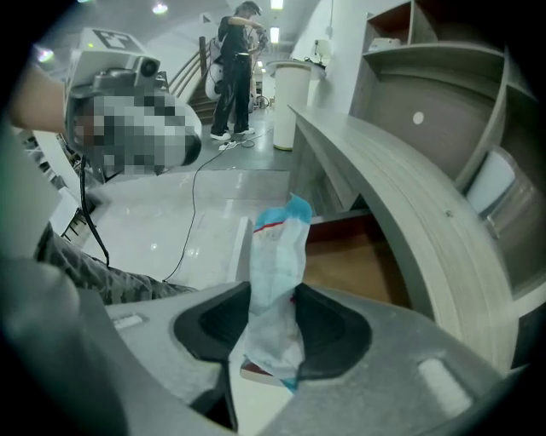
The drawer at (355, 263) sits 0.167 m from the camera.
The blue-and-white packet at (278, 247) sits 0.093 m from the camera.
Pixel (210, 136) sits 1.343 m from the camera.
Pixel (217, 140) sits 1.259 m from the camera.
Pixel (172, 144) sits 0.063 m from the camera.
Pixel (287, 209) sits 0.099 m from the camera.
